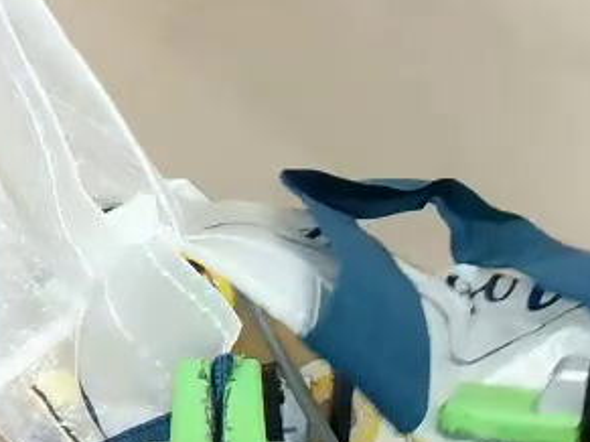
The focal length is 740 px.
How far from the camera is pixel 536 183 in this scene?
531 millimetres

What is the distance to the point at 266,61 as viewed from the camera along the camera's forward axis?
46.5cm

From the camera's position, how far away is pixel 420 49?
1.703ft

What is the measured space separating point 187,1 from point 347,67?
0.383 feet

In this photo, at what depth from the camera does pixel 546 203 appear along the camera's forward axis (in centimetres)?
53.1

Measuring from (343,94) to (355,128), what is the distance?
0.97 inches

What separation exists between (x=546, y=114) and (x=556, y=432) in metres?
0.429

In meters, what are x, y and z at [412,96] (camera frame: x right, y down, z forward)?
(0.083, -0.086, 0.506)

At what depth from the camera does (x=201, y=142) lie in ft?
1.425

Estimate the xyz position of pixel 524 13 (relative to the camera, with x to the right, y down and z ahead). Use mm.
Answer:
(193, -170, 575)

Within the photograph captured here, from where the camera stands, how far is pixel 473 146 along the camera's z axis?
516mm

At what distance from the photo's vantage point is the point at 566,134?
1.833 ft

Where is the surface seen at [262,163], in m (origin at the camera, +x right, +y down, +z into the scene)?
(-0.020, -0.035, 0.447)

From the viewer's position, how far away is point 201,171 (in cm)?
43.0

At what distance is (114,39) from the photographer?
42.7cm

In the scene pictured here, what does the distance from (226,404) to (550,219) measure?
0.448 metres

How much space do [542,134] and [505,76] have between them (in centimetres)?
5.3
